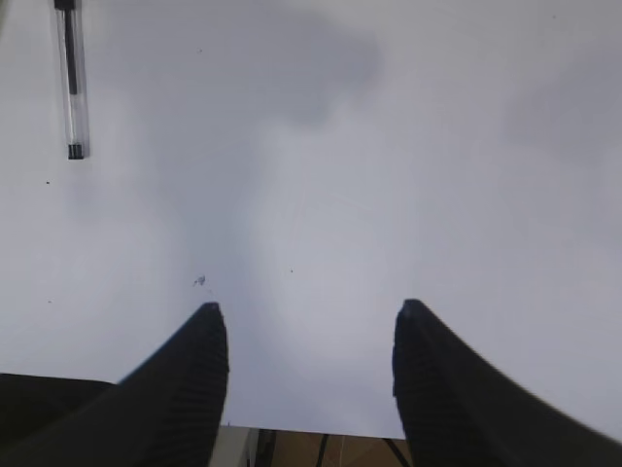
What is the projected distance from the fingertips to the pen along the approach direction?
About 0.190 m, forward only.
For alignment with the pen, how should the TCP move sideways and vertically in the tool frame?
The offset is 0.130 m left and 0.041 m up.
